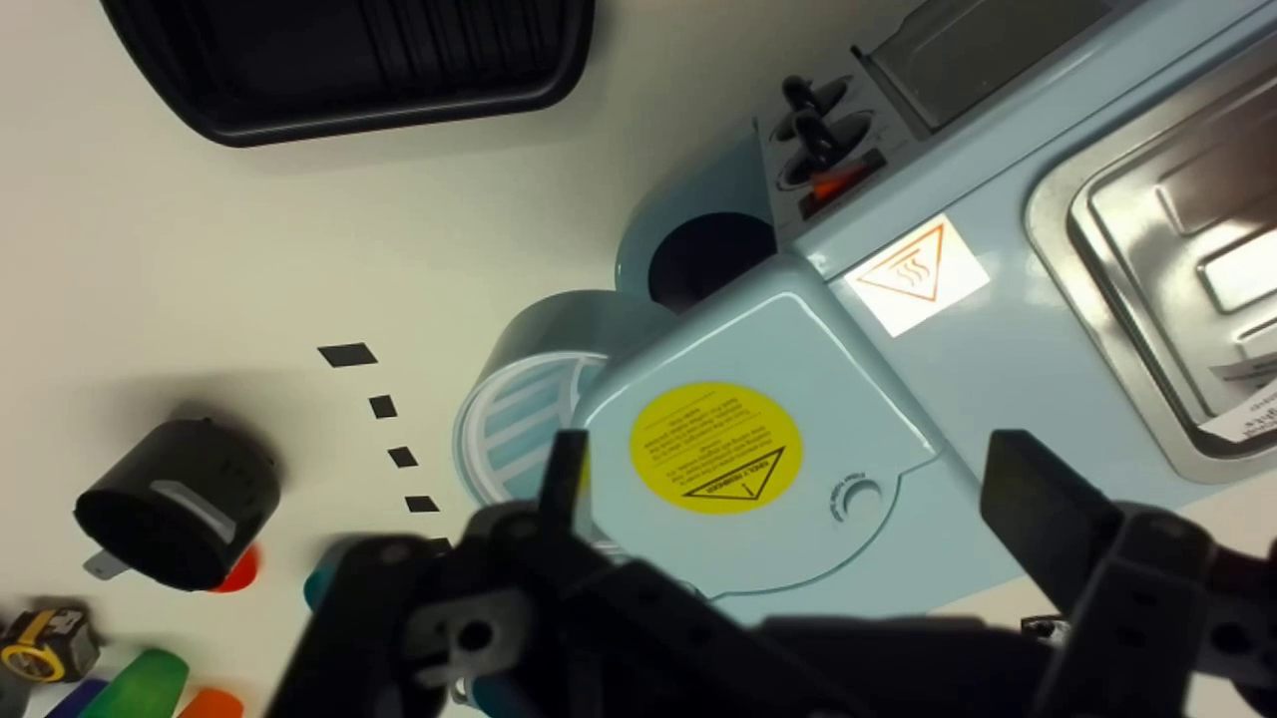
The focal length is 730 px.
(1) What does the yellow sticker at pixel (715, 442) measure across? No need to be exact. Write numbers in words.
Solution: Seven centimetres
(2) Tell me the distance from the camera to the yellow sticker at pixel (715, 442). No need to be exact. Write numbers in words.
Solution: Twenty-eight centimetres
